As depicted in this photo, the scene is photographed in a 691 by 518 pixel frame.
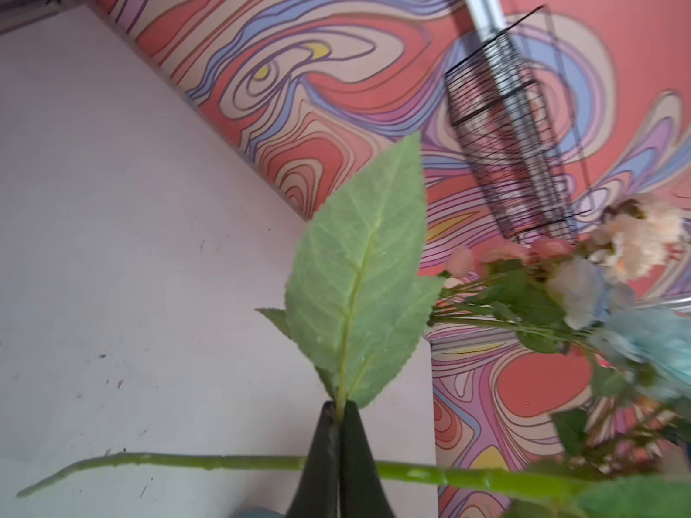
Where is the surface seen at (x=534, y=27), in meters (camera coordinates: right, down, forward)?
(0.267, -0.309, 0.420)

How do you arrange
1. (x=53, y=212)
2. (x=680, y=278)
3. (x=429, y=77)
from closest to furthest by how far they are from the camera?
(x=53, y=212) → (x=429, y=77) → (x=680, y=278)

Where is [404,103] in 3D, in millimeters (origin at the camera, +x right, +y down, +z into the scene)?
(102, -255, 513)

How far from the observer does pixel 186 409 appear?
1.208ft

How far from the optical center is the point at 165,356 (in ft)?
1.201

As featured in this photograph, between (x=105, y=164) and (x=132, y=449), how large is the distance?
329 mm

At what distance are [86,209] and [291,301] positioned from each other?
39.8 centimetres

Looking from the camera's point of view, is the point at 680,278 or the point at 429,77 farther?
the point at 680,278

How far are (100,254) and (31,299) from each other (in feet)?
0.246

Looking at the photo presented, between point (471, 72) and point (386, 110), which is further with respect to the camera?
point (386, 110)

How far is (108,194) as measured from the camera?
36.5cm

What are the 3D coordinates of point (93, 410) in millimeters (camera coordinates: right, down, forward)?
(-263, 149, 298)

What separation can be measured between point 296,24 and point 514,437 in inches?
39.20

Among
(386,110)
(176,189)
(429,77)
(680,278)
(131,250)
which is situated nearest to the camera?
(131,250)

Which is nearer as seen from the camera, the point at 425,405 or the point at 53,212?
the point at 53,212

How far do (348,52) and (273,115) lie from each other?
6.76 inches

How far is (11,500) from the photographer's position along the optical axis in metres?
0.243

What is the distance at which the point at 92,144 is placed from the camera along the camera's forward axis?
36.7 centimetres

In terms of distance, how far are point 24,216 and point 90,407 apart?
0.202 metres

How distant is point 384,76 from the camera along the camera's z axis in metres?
0.485

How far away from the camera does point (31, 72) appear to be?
33.6 cm

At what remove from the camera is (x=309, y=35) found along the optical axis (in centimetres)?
45.3

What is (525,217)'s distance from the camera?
62.6 centimetres
